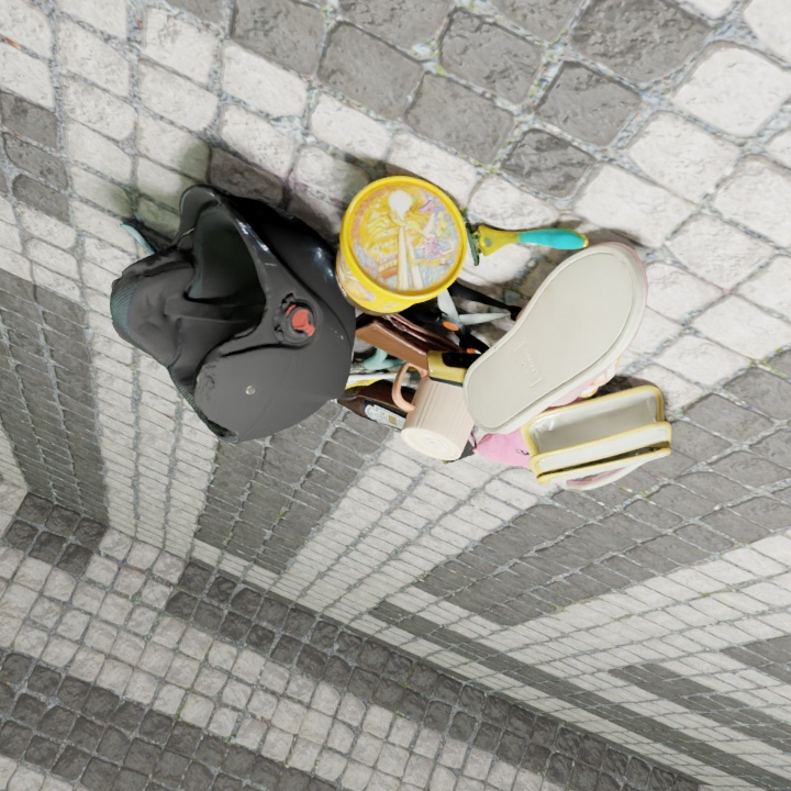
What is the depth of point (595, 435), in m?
1.140
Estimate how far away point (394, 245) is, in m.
0.914
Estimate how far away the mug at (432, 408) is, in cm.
123.4
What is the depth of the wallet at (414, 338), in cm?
115.0
